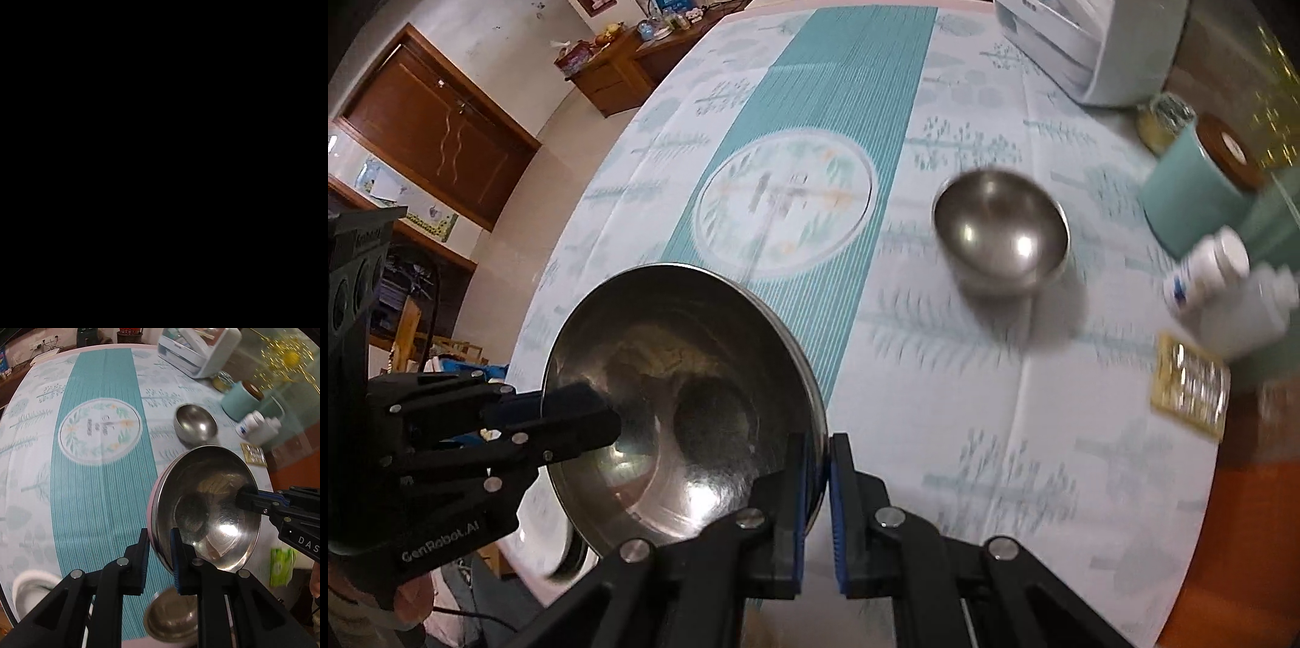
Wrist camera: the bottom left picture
Estimate how far from the lens the tablecloth at [99, 505] is. Give it in meters. Format: JSON

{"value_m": 0.269}

Say which is more distant from the camera: the surface at [128, 588] or the surface at [167, 619]. Format: JSON

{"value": "surface at [167, 619]"}

Has the surface at [83, 441] got more than 0.2 metres of space between it and the camera? Format: JSON

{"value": true}

From where the camera is, is the surface at [80, 439] the more distant one compared to the surface at [262, 451]? Format: JSON

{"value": false}

